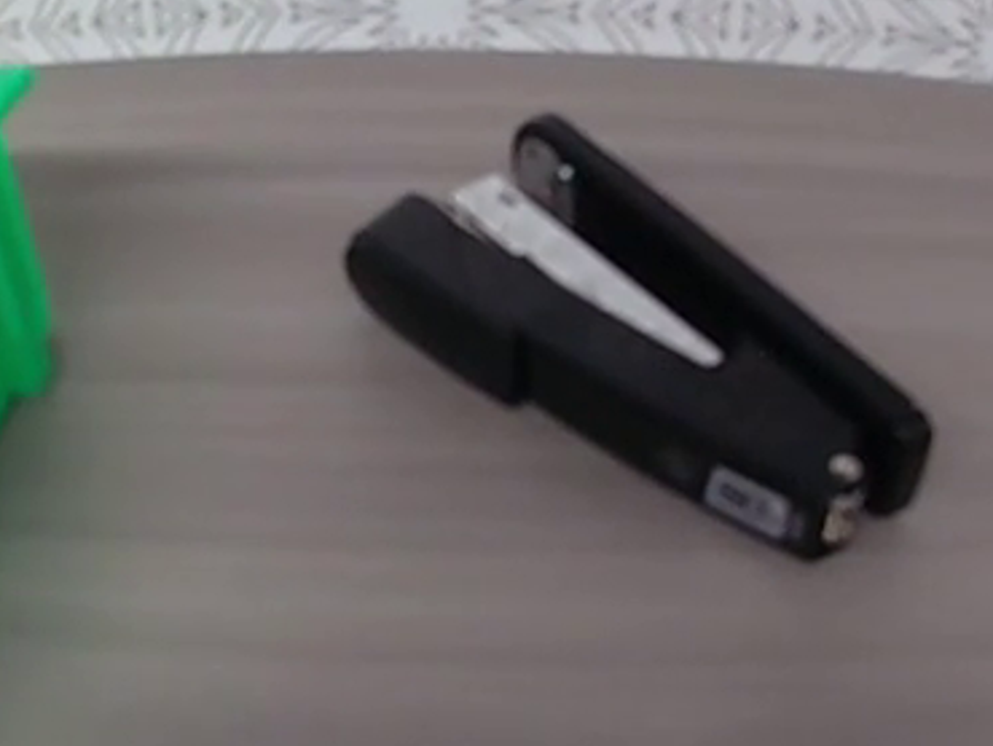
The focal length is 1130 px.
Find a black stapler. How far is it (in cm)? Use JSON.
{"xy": [559, 285], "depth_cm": 26.6}
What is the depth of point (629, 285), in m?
0.271
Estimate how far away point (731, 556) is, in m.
0.246
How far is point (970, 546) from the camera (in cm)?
25.1
